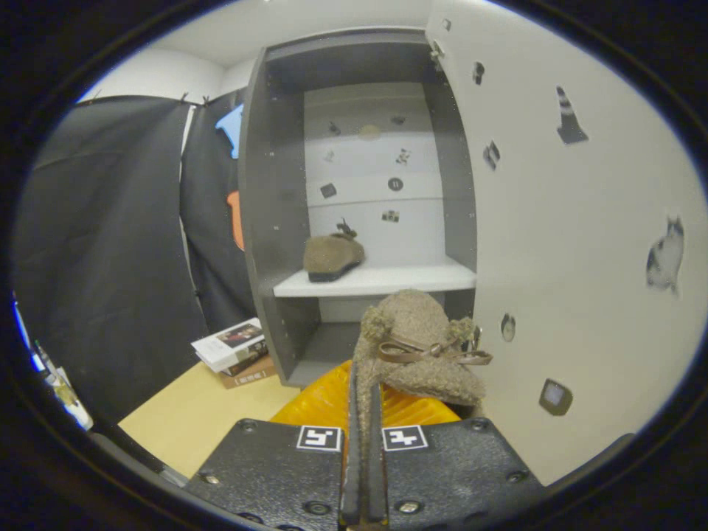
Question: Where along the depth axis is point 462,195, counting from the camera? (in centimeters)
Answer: about 40.0 centimeters

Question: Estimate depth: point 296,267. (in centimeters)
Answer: about 51.2 centimeters

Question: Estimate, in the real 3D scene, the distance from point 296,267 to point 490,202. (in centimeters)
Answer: about 39.9 centimeters

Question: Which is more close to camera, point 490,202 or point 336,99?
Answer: point 490,202

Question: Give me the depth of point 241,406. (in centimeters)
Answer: about 42.4 centimeters

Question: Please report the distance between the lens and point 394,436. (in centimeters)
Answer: about 6.1 centimeters

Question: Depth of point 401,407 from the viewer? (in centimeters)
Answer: about 9.0 centimeters

